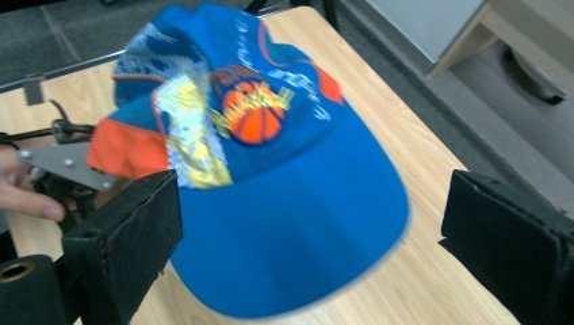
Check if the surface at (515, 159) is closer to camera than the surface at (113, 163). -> nope
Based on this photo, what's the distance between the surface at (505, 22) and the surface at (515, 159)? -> approx. 59.8 centimeters
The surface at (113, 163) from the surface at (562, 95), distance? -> approx. 204.6 centimeters
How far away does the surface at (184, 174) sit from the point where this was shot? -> approx. 16.8 centimeters
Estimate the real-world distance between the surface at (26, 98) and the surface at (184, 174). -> approx. 41.6 centimeters
